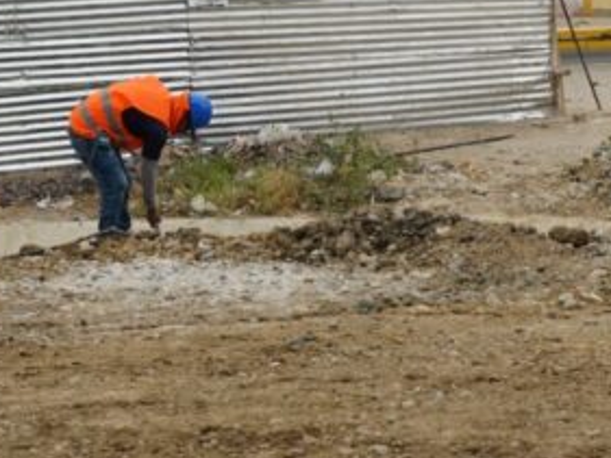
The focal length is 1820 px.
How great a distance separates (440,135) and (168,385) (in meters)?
8.92

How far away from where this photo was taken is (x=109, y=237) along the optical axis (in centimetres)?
1060

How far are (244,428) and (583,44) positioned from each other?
1108 inches

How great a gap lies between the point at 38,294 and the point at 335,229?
6.28 ft

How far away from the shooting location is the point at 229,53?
1467cm

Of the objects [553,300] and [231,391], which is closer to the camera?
[231,391]

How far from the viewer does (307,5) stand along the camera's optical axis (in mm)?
15025

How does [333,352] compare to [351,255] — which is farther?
[351,255]

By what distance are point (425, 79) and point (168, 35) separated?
2.48 m

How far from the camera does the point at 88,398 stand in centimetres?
666

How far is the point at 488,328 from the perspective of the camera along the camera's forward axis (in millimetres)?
7768

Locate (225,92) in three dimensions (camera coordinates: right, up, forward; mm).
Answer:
(-647, 1104, 14654)

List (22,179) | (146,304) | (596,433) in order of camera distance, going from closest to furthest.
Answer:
(596,433) < (146,304) < (22,179)

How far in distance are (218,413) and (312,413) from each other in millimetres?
333

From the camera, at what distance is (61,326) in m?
8.38

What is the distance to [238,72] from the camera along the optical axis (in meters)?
14.7

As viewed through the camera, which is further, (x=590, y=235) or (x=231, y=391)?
(x=590, y=235)

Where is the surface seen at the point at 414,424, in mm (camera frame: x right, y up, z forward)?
(361, -646, 6052)

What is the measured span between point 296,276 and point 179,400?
2.99m

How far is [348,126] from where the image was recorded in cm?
1519

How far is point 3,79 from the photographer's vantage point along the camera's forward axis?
13561 mm

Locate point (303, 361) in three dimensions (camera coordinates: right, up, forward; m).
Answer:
(-0.01, -0.52, 7.20)

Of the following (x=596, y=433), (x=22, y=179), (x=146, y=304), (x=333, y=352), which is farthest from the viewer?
(x=22, y=179)
